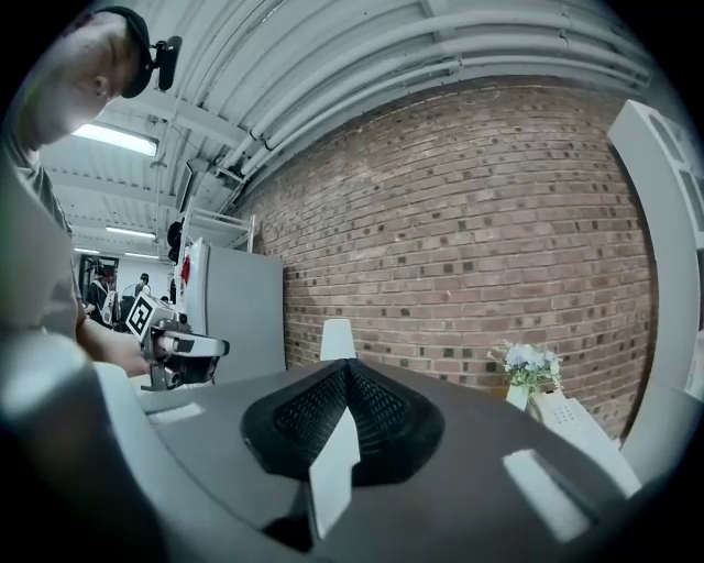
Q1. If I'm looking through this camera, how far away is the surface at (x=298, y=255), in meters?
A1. 1.128 m or so.

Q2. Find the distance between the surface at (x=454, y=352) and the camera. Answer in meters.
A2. Roughly 0.594 m from the viewpoint.

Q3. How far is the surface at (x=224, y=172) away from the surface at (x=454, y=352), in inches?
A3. 96.1 in or so.

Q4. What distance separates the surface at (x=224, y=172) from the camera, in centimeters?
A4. Roughly 134.4 cm from the viewpoint.

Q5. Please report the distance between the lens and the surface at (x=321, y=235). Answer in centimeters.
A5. The surface at (x=321, y=235) sits about 101.9 cm away.

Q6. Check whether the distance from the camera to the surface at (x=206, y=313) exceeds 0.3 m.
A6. yes

